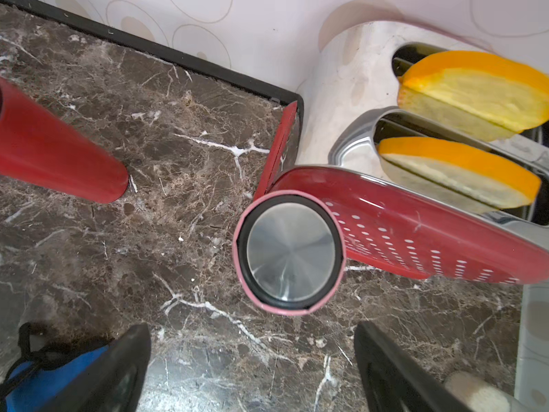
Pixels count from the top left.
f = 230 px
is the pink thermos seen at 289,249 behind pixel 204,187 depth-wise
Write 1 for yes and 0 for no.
0
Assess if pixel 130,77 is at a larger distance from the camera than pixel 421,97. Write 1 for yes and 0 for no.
1
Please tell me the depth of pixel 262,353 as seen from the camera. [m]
0.325
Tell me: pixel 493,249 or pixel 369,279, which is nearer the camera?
pixel 493,249
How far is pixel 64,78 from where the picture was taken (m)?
0.322
